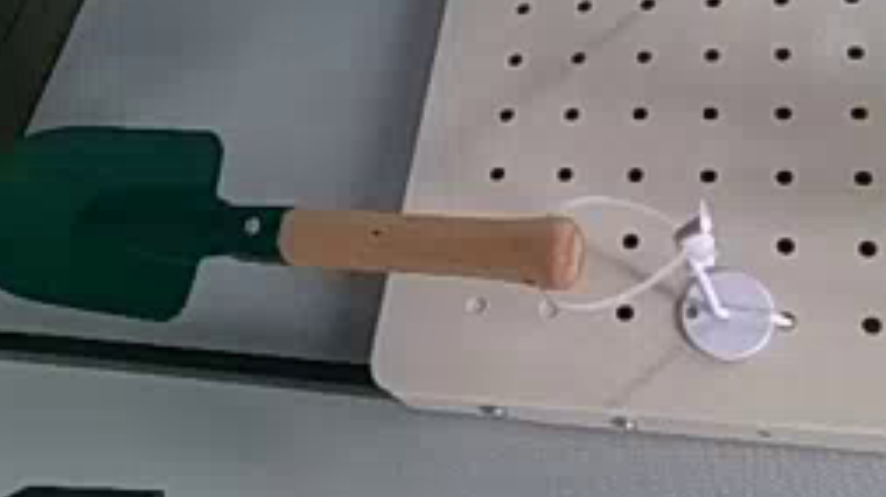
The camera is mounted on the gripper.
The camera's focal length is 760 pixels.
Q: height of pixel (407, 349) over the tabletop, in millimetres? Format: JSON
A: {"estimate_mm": 28}
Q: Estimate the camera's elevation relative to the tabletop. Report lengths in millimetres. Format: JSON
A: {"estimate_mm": 302}
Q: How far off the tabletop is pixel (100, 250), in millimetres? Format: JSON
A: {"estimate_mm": 117}
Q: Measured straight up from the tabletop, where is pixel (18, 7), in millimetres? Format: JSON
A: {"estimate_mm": 28}
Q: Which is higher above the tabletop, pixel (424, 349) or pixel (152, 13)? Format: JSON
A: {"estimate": "pixel (424, 349)"}
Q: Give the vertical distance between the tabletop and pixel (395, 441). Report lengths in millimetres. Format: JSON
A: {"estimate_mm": 0}
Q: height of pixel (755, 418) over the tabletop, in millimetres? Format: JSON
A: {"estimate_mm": 27}
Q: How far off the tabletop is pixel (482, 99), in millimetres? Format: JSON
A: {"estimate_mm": 28}
